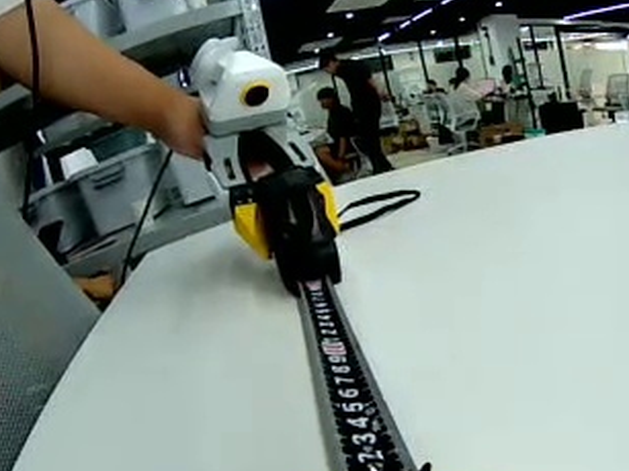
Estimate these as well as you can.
camera-nearest of pixel 445,44 and pixel 308,322 - Pixel 308,322
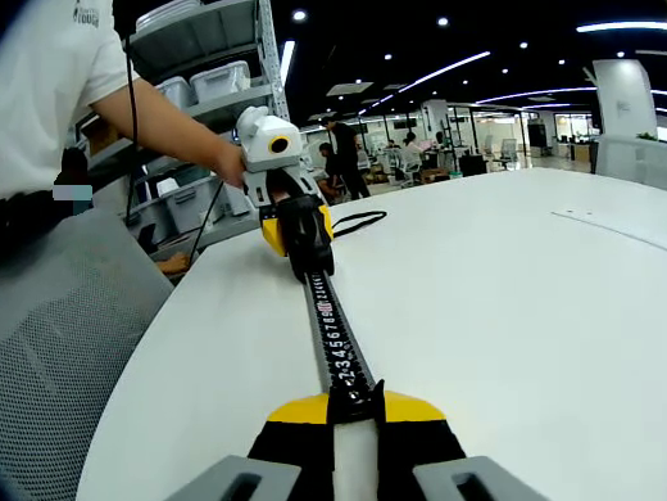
camera-nearest of pixel 420,134 and pixel 408,195 - Pixel 408,195
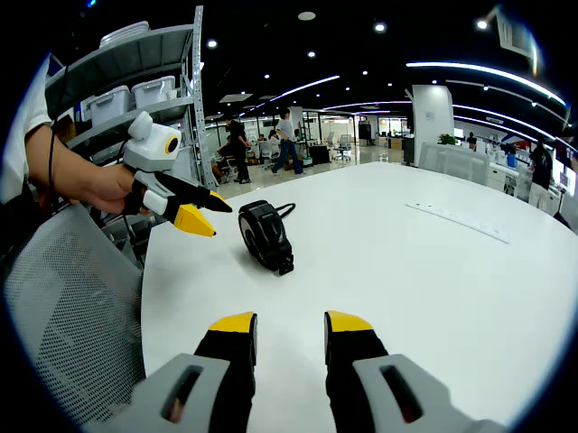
camera-nearest of pixel 223,132 and pixel 424,315 - Pixel 424,315
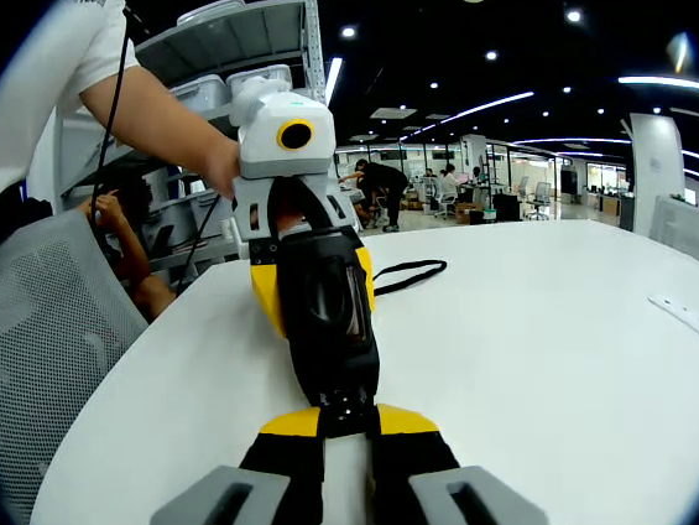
camera-nearest of pixel 259,390 and pixel 457,178 - Pixel 259,390
